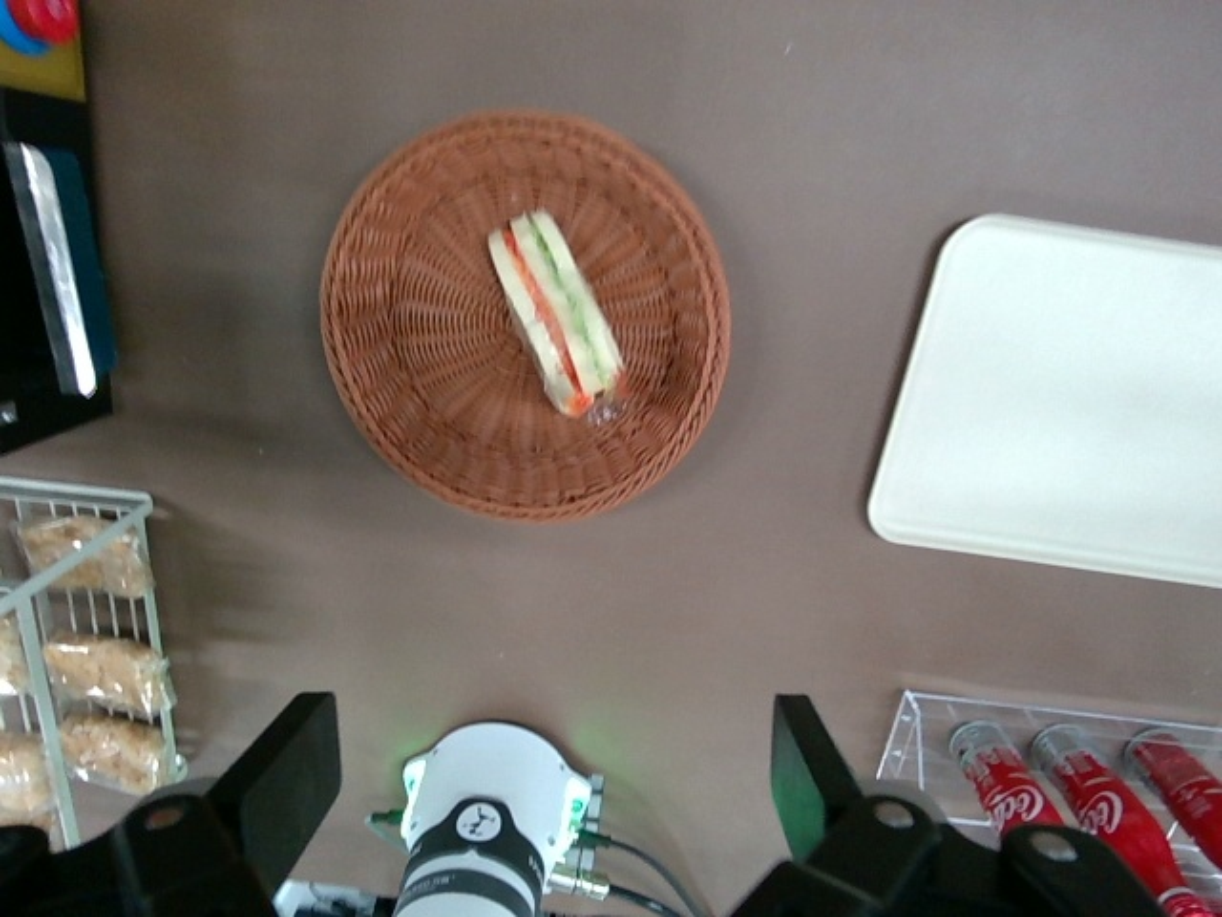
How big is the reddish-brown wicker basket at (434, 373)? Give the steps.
True size ~ 28.9 cm
Opposite edges: (525, 111), (525, 518)
Apparent size = 518 - 111 = 407 px
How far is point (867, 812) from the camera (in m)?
0.105
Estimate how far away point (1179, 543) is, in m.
0.624
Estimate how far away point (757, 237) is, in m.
0.550
